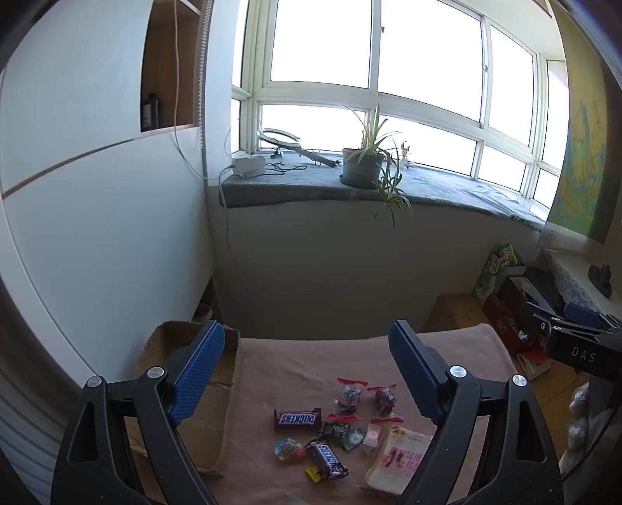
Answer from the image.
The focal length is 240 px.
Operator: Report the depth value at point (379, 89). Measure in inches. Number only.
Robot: 44.8
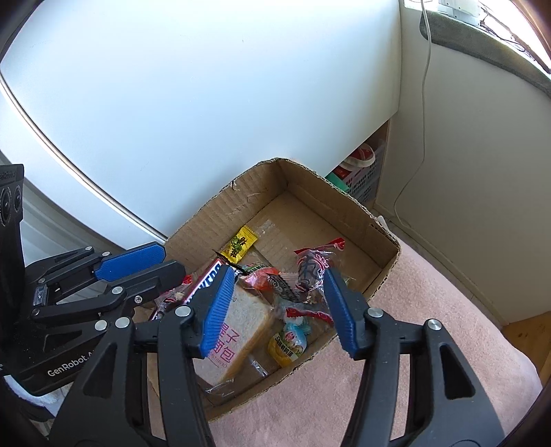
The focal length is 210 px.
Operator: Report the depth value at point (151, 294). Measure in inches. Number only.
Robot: 4.0
